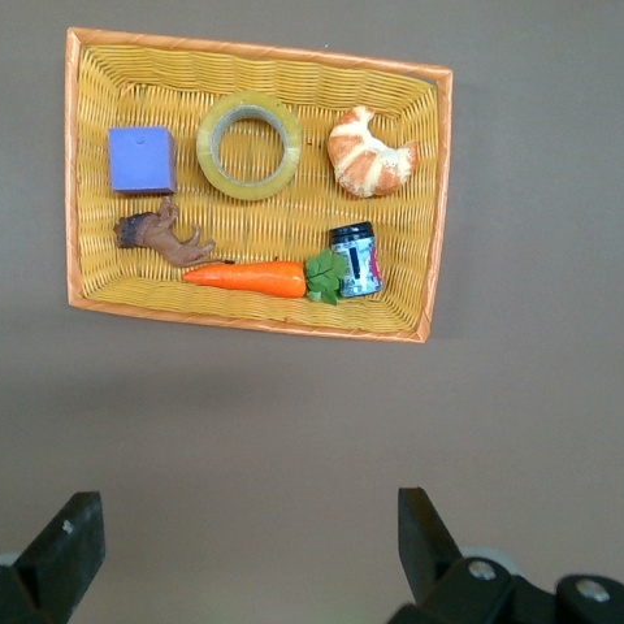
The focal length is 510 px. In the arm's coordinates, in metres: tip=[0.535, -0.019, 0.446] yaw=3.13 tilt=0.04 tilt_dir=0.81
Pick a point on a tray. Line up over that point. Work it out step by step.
Tray: at (255, 320)
Spot straight below the gripper: (280, 318)
Gap right in the image ≈ -0.027 m
Gap up in the image ≈ -0.001 m
Image right, in the arm's axes = (cos(yaw), sin(yaw)) = (cos(3.13), sin(3.13)) = (-1.000, 0.012)
Image up, in the arm's axes = (-sin(yaw), cos(yaw)) = (-0.012, -1.000)
Move = gap right × image right + gap up × image up = -0.027 × (-1.000, 0.012) + (-0.001) × (-0.012, -1.000) = (0.027, 0.001) m
Target = tip + move = (0.535, -0.019) + (0.027, 0.001) = (0.562, -0.018) m
Length of the move = √(0.027² + 0.001²) = 0.027 m
Lined up before the move (within 0.02 m)? 0.027 ≥ 0.02, so no
